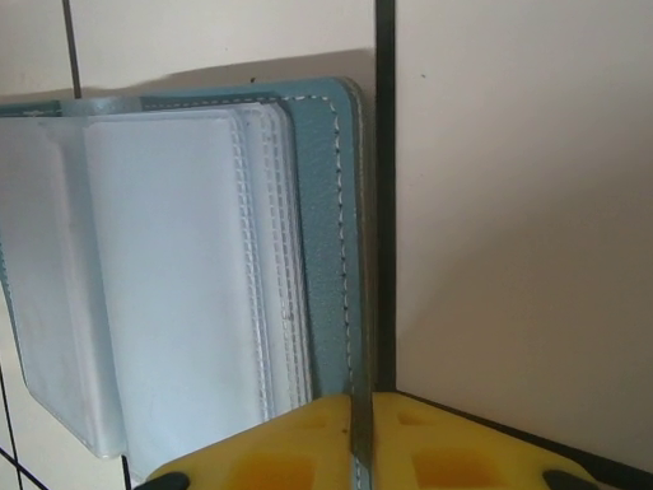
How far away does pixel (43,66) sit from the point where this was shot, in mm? Roughly 148mm.
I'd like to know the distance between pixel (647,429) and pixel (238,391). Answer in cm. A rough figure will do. Around 7cm.
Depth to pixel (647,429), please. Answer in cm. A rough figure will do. The depth is 6cm.
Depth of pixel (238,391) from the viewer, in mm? Close to 102mm.
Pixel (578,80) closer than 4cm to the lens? No
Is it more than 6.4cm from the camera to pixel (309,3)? Yes
